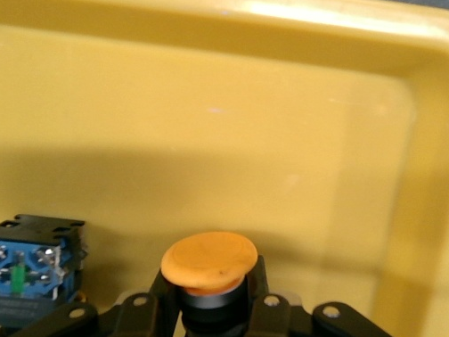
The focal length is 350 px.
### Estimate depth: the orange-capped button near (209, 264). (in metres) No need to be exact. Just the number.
0.13

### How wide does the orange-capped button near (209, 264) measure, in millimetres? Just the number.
37

